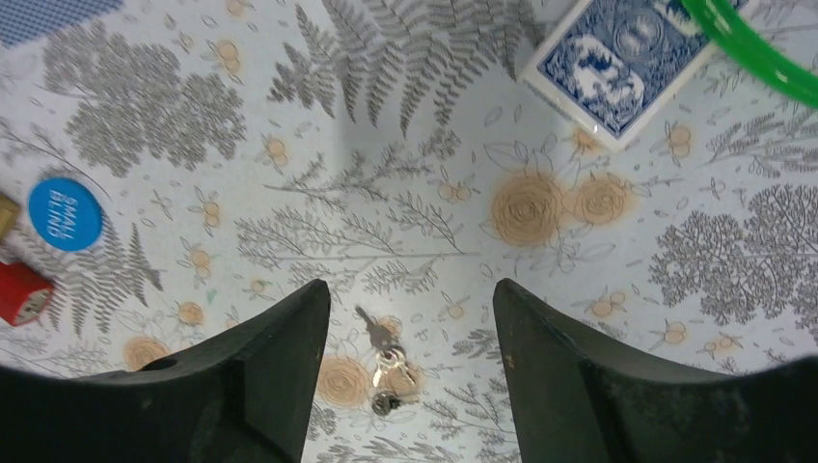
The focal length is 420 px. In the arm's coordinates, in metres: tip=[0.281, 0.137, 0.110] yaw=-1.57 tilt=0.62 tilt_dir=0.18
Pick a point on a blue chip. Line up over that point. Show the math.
Blue chip: at (64, 206)
Spot straight below the gripper: (435, 220)
Error right in the image ≈ -0.245 m
Error up in the image ≈ 0.006 m
Image right, in the arm's axes = (cos(yaw), sin(yaw)) = (cos(-1.57), sin(-1.57)) = (0.001, -1.000)
Image up, in the arm's axes = (-sin(yaw), cos(yaw)) = (1.000, 0.001)
Move = error right * image right + error up * image up = -0.245 * (0.001, -1.000) + 0.006 * (1.000, 0.001) = (0.006, 0.245) m
Target = tip + move = (0.281, 0.137) + (0.006, 0.245) = (0.287, 0.382) m
Distance to move = sqrt(0.006^2 + 0.245^2) = 0.245 m
Lined up to begin with (within 0.02 m)? 0.245 >= 0.02, so no
